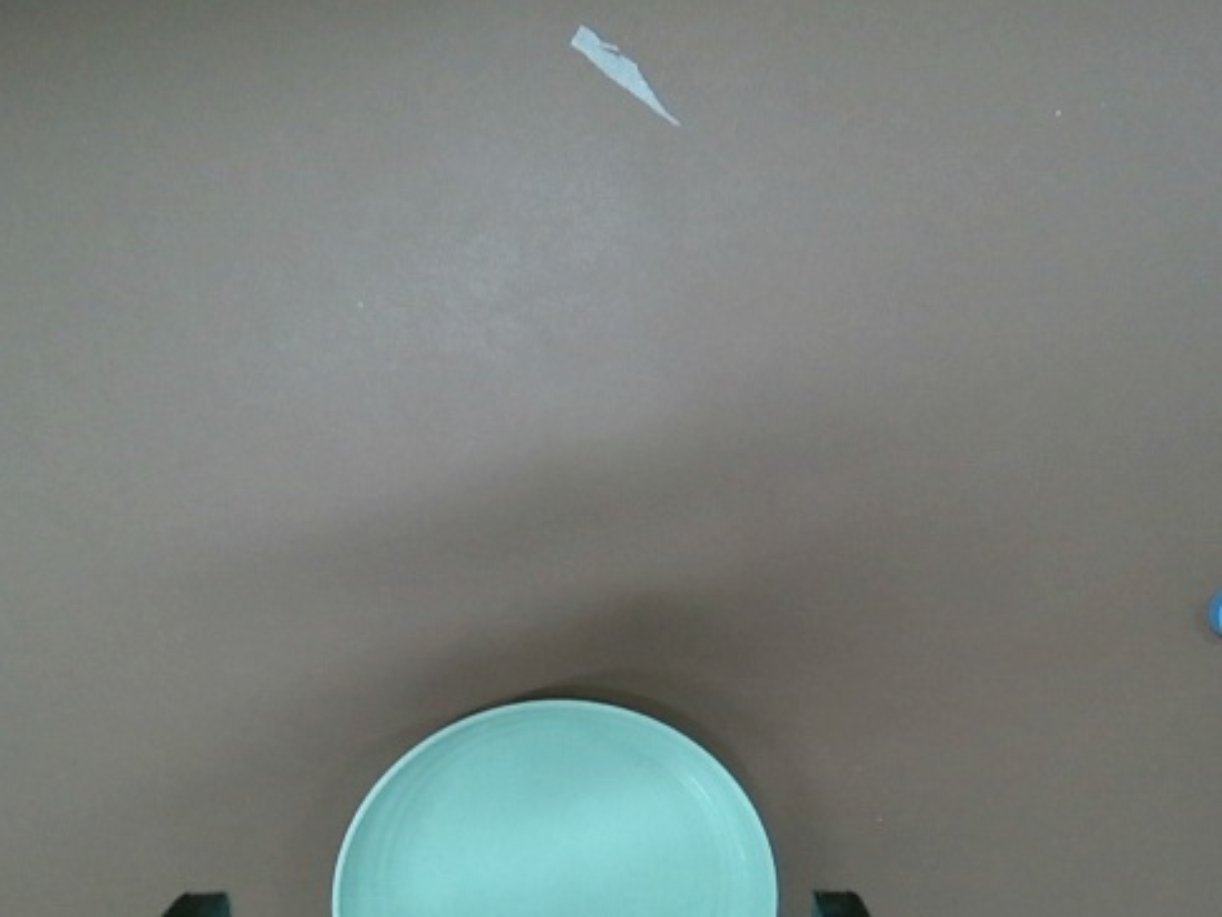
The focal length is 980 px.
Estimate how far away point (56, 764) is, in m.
0.44
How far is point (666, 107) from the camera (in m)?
0.40
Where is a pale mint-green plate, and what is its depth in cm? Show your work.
Pixel: (558, 888)
Opposite edges: (333, 903), (774, 903)
Apparent span = 774 - 333 = 441 px
Actual span ≈ 19.6 cm
Distance = focal length × actual span / apparent span = 980 × 19.6 / 441 = 43.6 cm
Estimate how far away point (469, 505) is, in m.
0.42
